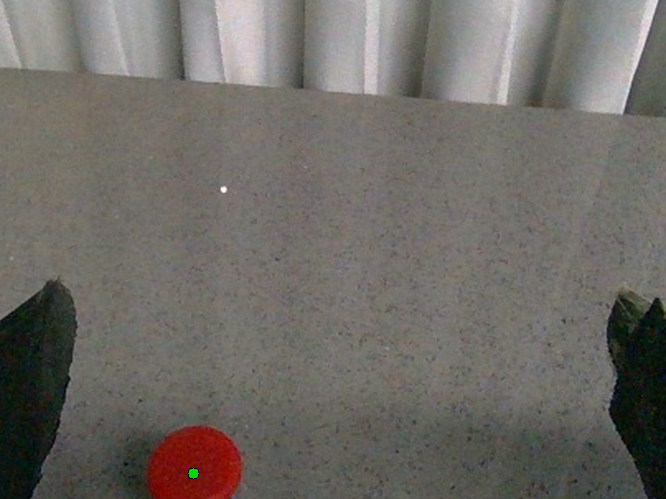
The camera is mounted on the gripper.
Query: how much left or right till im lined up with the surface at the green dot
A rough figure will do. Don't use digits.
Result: left forty-two millimetres
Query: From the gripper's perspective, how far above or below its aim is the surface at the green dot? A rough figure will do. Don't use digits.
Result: down one hundred sixty-seven millimetres
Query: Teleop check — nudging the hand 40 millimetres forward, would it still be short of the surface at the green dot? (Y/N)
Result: Y
